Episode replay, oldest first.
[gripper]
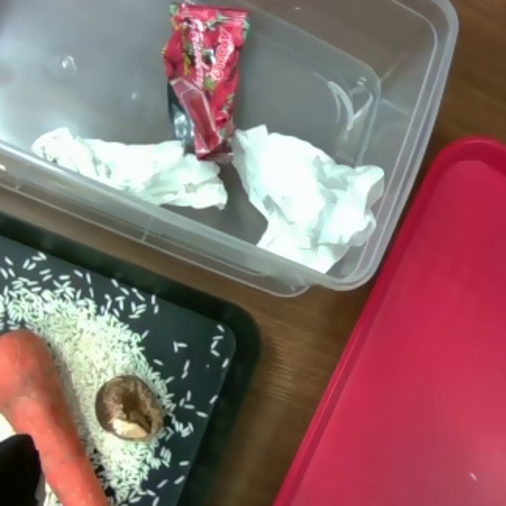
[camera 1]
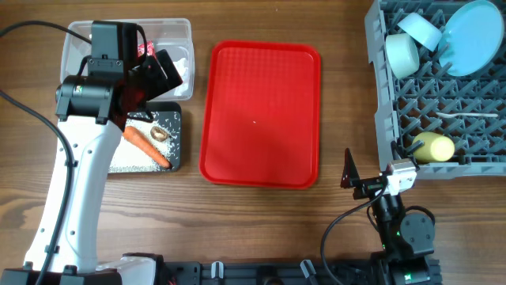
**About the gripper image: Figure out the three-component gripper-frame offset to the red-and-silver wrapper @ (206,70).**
Left by 5.7 cm, then up by 5.0 cm, then forward by 30.0 cm.

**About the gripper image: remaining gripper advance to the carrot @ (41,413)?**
14.9 cm.

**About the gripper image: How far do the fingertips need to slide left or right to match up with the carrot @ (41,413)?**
Left by 13.9 cm.

